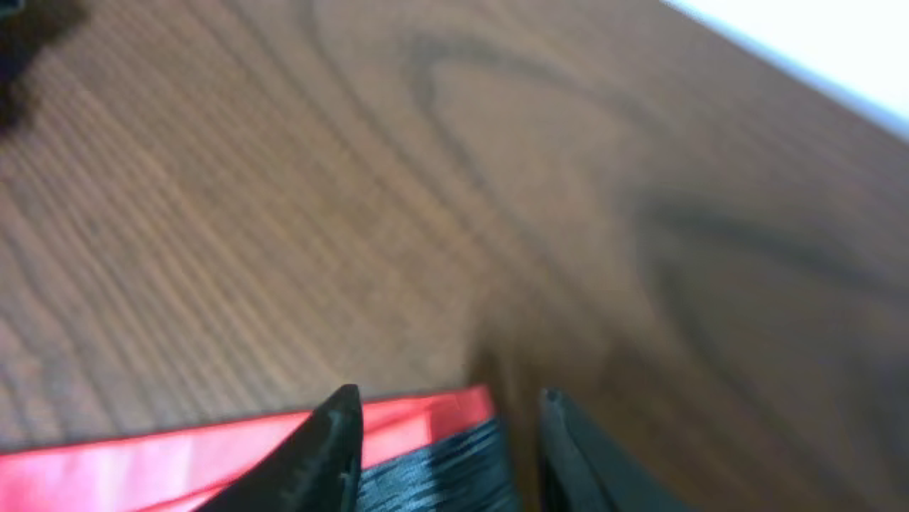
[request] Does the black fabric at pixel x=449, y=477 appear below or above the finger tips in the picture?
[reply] In the picture, the black fabric at pixel x=449, y=477 is below the finger tips.
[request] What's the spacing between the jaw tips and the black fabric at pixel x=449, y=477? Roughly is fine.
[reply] It's 2 in.
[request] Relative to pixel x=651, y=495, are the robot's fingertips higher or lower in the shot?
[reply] In the shot, the robot's fingertips appear higher than pixel x=651, y=495.
